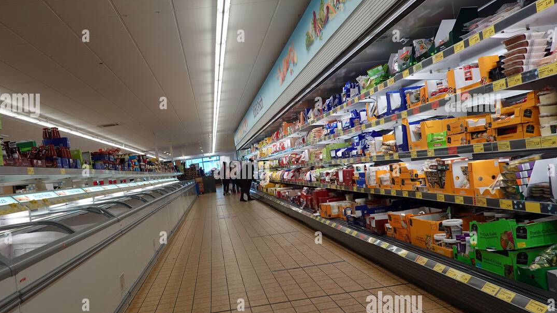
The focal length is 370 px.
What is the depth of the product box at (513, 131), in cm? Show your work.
Edges: (491, 134), (539, 128)
Real span ~ 28.0 cm
Span in pixels = sqrt((539 - 491)**2 + (134 - 128)**2) = 48 px
Depth = focal length * real span / span in pixels = 370 * 28.0 / 48 = 215.8 cm
